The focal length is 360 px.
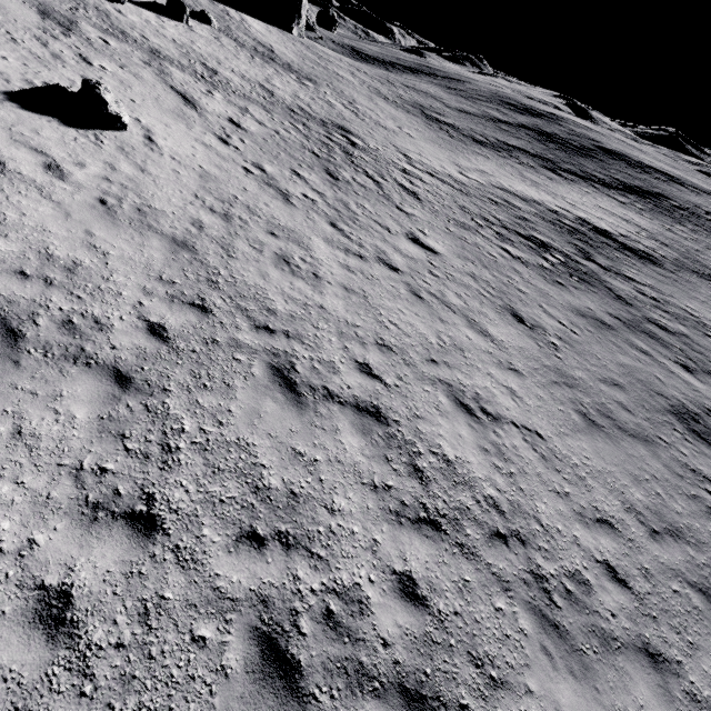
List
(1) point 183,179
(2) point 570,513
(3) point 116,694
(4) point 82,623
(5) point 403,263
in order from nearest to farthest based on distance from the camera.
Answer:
1. (3) point 116,694
2. (4) point 82,623
3. (2) point 570,513
4. (1) point 183,179
5. (5) point 403,263

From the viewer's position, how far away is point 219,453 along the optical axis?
530 cm

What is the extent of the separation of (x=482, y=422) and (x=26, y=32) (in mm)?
20021

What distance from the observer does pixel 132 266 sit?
719 cm

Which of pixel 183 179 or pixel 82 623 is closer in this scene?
pixel 82 623

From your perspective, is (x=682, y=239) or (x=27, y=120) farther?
(x=682, y=239)

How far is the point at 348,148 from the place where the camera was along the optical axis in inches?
794

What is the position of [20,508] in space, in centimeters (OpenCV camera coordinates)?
(-377, 172, 400)

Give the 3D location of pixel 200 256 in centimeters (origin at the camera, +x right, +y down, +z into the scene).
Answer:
(-361, -232, 829)

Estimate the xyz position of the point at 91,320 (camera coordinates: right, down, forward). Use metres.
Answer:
(-4.42, -0.59, 5.95)

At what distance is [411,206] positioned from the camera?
16969mm

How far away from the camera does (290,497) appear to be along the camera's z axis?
208 inches

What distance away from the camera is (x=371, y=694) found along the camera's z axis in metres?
4.10

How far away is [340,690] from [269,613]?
44.6 inches

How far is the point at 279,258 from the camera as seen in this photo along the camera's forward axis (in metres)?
9.56

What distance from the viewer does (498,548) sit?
596cm

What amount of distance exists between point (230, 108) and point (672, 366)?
71.9 ft

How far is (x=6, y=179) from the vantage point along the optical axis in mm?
7324

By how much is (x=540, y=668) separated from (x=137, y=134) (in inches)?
622

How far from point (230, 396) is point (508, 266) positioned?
45.6 ft

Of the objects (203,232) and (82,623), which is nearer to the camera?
(82,623)

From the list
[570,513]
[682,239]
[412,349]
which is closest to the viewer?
[570,513]

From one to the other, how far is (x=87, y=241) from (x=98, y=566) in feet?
20.1
